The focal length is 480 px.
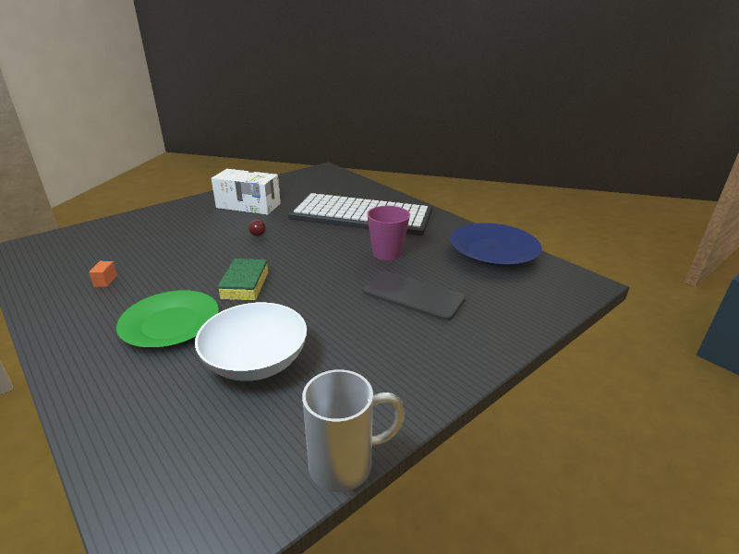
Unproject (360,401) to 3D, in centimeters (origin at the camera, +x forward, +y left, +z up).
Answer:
(50.1, 0.9, -13.1)

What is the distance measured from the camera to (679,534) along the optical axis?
4.172 ft

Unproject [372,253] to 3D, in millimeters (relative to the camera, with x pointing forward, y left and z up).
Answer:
(927, -6, 46)

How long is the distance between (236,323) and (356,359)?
0.182 m

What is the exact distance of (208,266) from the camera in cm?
87.8

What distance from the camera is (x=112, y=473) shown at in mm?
506

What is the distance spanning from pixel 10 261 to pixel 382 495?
1069mm

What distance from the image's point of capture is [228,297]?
782 mm

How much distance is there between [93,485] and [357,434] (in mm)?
285

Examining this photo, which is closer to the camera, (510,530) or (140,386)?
(140,386)

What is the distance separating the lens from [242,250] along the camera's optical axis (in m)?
0.931

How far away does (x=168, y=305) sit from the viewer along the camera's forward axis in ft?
2.491

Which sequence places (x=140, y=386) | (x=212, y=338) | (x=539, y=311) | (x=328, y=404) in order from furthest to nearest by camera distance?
(x=539, y=311), (x=212, y=338), (x=140, y=386), (x=328, y=404)

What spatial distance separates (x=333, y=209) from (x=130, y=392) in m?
0.591

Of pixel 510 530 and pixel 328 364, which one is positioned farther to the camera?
pixel 510 530

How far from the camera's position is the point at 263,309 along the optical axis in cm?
69.8

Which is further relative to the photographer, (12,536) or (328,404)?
(12,536)

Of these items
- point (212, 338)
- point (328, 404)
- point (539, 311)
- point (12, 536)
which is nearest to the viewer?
point (328, 404)

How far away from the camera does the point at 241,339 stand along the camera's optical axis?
26.99 inches

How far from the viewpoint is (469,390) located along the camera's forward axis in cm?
61.6

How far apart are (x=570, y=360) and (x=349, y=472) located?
5.260ft

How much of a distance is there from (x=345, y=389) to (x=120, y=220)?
78.8 centimetres

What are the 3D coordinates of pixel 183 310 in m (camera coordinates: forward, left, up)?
(0.752, 0.293, -0.053)
